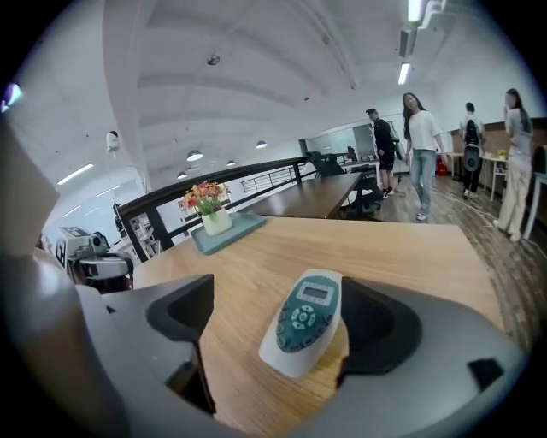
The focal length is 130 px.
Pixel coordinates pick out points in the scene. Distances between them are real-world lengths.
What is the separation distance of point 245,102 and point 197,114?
1639mm

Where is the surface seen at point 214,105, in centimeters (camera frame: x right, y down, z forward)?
(-188.5, -349.3, 307.9)

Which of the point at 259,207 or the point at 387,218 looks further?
the point at 387,218

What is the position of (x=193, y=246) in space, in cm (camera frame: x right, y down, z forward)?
(-28.4, 10.5, 40.5)

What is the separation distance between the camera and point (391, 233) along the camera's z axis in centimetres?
19.7

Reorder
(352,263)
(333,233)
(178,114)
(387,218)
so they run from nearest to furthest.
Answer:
(352,263)
(333,233)
(387,218)
(178,114)

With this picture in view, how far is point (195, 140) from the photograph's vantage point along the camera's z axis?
176.51 inches

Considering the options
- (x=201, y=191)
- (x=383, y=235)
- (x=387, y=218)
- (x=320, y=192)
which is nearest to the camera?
(x=383, y=235)

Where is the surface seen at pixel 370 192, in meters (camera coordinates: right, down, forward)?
(1.195, -0.309, 1.371)

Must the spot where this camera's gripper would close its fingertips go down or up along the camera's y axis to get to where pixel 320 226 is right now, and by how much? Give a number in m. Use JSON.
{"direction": "up", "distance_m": 0.030}

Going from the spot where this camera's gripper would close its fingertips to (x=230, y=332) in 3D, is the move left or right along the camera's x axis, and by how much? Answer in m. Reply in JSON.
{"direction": "left", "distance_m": 0.046}

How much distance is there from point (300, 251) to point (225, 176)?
764mm

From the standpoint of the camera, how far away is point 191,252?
0.360 metres

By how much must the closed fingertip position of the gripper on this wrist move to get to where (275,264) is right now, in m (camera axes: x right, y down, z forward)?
(0.010, 0.033, 0.118)

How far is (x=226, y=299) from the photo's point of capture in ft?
0.561

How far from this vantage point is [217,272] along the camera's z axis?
0.790ft

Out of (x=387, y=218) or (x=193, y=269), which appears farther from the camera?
(x=387, y=218)

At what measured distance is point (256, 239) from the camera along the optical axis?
33.9cm

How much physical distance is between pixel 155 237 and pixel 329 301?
80.3cm

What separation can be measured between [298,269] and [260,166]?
3.251ft

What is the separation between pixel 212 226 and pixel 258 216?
173mm

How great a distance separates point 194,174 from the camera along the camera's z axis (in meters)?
6.204

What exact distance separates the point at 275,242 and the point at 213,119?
17.796 feet

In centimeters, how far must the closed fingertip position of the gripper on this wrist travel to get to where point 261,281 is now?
10.1

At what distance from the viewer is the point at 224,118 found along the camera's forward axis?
3.968m

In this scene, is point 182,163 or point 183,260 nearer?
point 183,260

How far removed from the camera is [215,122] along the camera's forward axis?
3.998 metres
